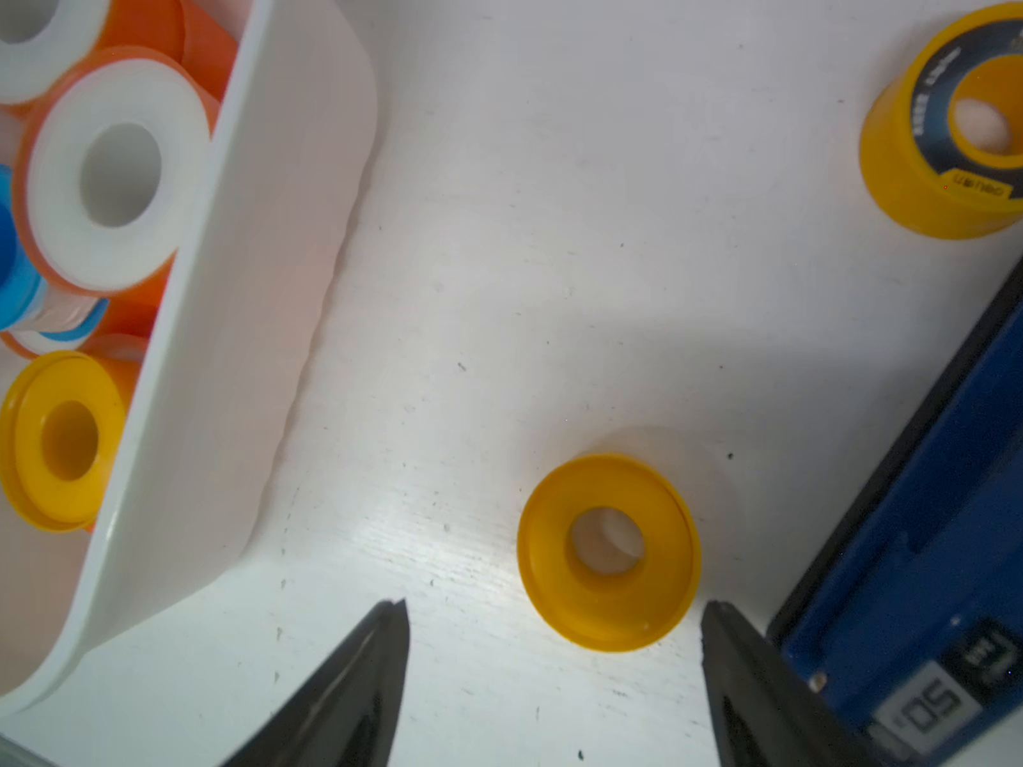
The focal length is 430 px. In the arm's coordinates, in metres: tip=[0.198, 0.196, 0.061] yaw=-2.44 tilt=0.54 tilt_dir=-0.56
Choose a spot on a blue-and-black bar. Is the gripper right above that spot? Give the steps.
Blue-and-black bar: pixel (990, 530)
Going straight down, the gripper lands at: (572, 558)
Offset right in the picture ≈ 0.098 m
Offset up in the picture ≈ 0.020 m
Picture right, in the arm's axes = (cos(yaw), sin(yaw)) = (cos(-2.44), sin(-2.44)) = (-0.764, -0.645)
Picture up, in the arm's axes = (-sin(yaw), cos(yaw)) = (0.645, -0.764)
Move = offset right · picture right + offset up · picture up = 0.098 · (-0.764, -0.645) + 0.020 · (0.645, -0.764) = (-0.062, -0.078) m
New position = tip + move = (0.198, 0.196) + (-0.062, -0.078) = (0.136, 0.118) m
Distance to move = √((-0.062)² + (-0.078)²) = 0.100 m
Lined up (within 0.02 m)? 0.100 ≥ 0.02, so no
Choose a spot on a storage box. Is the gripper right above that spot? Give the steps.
Storage box: pixel (247, 333)
Going straight down, the gripper lands at: (572, 558)
Offset right in the picture ≈ -0.097 m
Offset up in the picture ≈ 0.065 m
Picture right, in the arm's axes = (cos(yaw), sin(yaw)) = (cos(-2.44), sin(-2.44)) = (-0.764, -0.645)
Picture up, in the arm's axes = (-sin(yaw), cos(yaw)) = (0.645, -0.764)
Move = offset right · picture right + offset up · picture up = -0.097 · (-0.764, -0.645) + 0.065 · (0.645, -0.764) = (0.116, 0.013) m
New position = tip + move = (0.198, 0.196) + (0.116, 0.013) = (0.314, 0.209) m
Distance to move = √(0.116² + 0.013²) = 0.117 m
Lined up (within 0.02 m)? 0.117 ≥ 0.02, so no
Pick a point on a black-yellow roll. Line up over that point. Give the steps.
Black-yellow roll: pixel (999, 120)
Going straight down, the gripper lands at: (572, 558)
Offset right in the picture ≈ 0.128 m
Offset up in the picture ≈ 0.127 m
Picture right, in the arm's axes = (cos(yaw), sin(yaw)) = (cos(-2.44), sin(-2.44)) = (-0.764, -0.645)
Picture up, in the arm's axes = (-sin(yaw), cos(yaw)) = (0.645, -0.764)
Move = offset right · picture right + offset up · picture up = 0.128 · (-0.764, -0.645) + 0.127 · (0.645, -0.764) = (-0.016, -0.180) m
New position = tip + move = (0.198, 0.196) + (-0.016, -0.180) = (0.182, 0.016) m
Distance to move = √((-0.016)² + (-0.180)²) = 0.181 m
Lined up before the move (within 0.02 m)? 0.181 ≥ 0.02, so no
